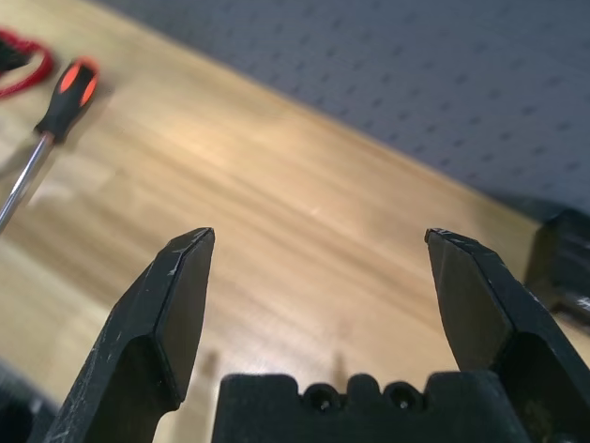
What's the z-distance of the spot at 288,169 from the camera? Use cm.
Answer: Around 30.2 centimetres.
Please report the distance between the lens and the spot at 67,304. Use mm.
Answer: Around 228 millimetres.
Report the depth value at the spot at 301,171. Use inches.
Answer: Around 11.9 inches.
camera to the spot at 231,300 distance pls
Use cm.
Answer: Around 24.1 centimetres.
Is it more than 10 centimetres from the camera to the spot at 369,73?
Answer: Yep.
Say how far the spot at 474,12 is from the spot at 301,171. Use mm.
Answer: Around 156 millimetres.
